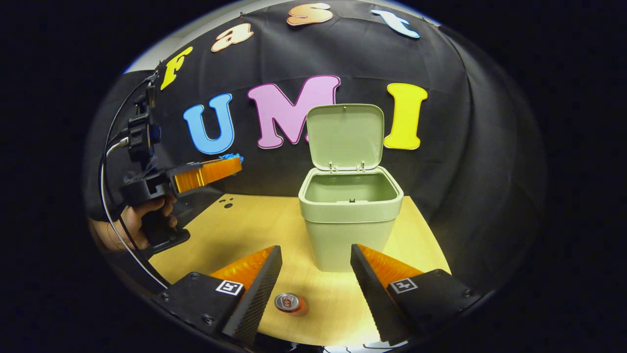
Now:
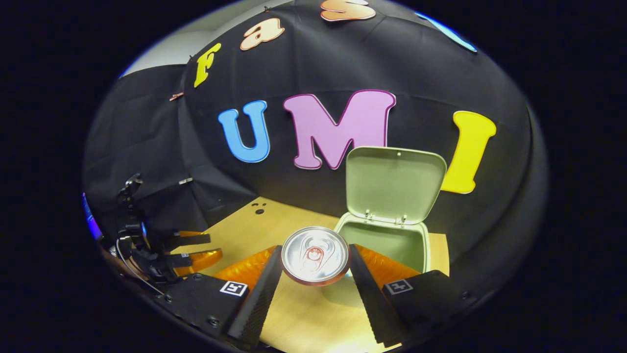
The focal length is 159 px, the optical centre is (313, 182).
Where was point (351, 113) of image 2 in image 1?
[305, 94]
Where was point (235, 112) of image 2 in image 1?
[201, 107]
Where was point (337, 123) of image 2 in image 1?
[294, 104]
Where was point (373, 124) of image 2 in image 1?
[323, 101]
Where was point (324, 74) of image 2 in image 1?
[282, 67]
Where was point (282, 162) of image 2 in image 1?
[246, 149]
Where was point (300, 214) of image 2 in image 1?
[267, 200]
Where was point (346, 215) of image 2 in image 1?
[312, 171]
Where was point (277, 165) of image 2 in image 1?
[241, 153]
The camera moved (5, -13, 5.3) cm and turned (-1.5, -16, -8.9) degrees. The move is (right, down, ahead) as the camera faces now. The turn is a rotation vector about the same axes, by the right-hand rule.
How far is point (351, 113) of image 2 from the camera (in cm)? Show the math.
Same point in image 1: (305, 94)
Lens distortion: too large to triangulate
Estimated depth ≈ 41.0 cm
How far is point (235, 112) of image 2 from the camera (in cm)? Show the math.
Same point in image 1: (201, 107)
Lens distortion: too large to triangulate
Estimated depth ≈ 57.4 cm
